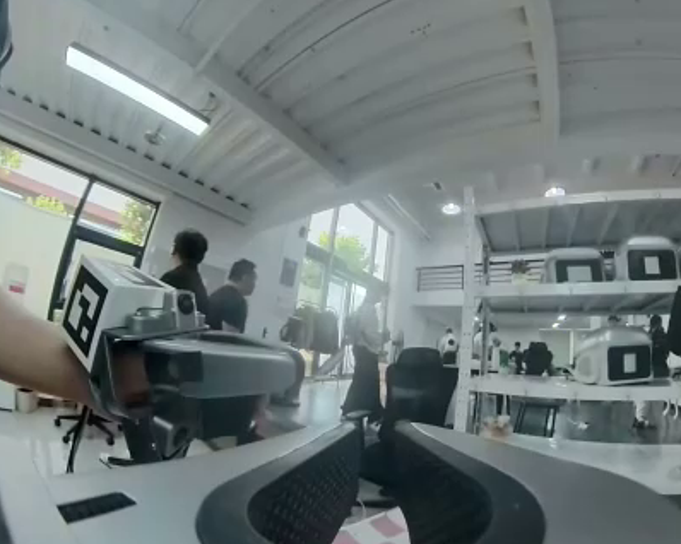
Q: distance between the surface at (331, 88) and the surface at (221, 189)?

roughly 7.4 feet

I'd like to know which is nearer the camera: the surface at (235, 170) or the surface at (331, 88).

the surface at (331, 88)

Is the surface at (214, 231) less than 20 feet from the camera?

yes

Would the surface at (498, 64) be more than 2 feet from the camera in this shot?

yes

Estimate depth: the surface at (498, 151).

roughly 5.5 feet

